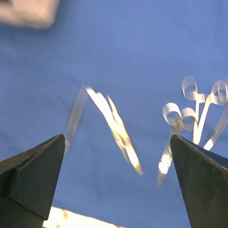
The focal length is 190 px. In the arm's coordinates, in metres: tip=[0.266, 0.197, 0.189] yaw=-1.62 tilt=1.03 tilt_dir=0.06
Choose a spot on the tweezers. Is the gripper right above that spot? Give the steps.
Tweezers: at (114, 124)
Going straight down, the gripper lands at: (138, 141)
Error right in the picture: about -0.042 m
Error up in the picture: about 0.030 m
Picture right, in the arm's axes = (cos(yaw), sin(yaw)) = (cos(-1.62), sin(-1.62)) = (-0.049, -0.999)
Picture up, in the arm's axes = (-sin(yaw), cos(yaw)) = (0.999, -0.049)
Move = error right * picture right + error up * picture up = -0.042 * (-0.049, -0.999) + 0.030 * (0.999, -0.049) = (0.032, 0.040) m
Goal = tip + move = (0.266, 0.197) + (0.032, 0.040) = (0.298, 0.237) m
Distance to move = sqrt(0.032^2 + 0.040^2) = 0.051 m
Lined up (within 0.02 m)? 0.051 >= 0.02, so no
